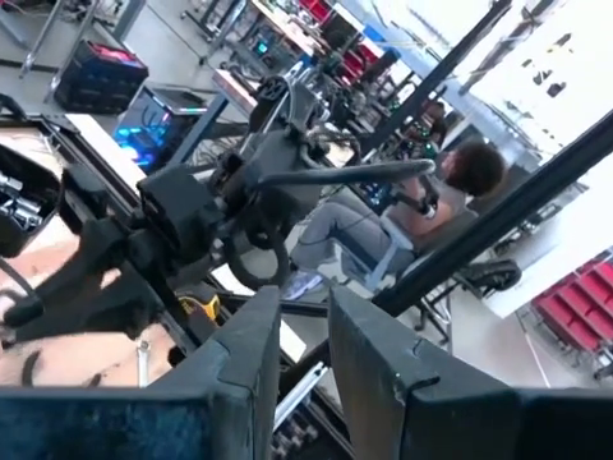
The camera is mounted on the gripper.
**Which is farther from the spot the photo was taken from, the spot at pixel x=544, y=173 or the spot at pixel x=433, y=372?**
The spot at pixel x=544, y=173.

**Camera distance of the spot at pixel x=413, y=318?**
371.2 cm.

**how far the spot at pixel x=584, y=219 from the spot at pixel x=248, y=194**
524.3 cm.

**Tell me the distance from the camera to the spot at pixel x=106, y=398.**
3.3 cm.

